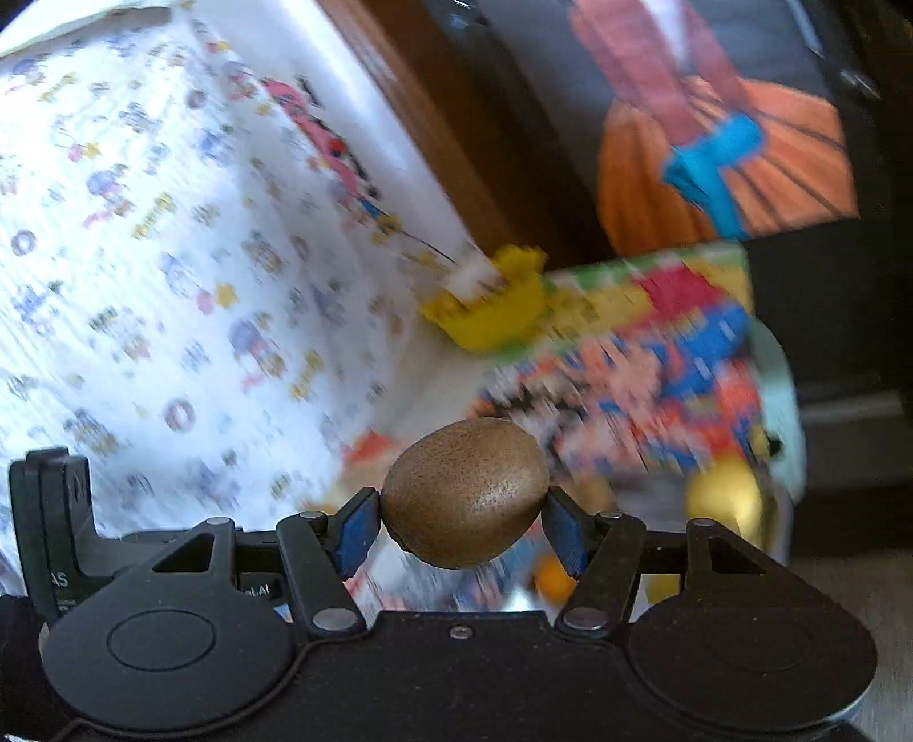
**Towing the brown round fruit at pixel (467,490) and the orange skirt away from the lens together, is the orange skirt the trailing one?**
no

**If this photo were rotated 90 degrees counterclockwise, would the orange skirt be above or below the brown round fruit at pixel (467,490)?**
above

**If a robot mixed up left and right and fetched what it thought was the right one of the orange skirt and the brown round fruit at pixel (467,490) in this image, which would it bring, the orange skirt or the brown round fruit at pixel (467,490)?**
the brown round fruit

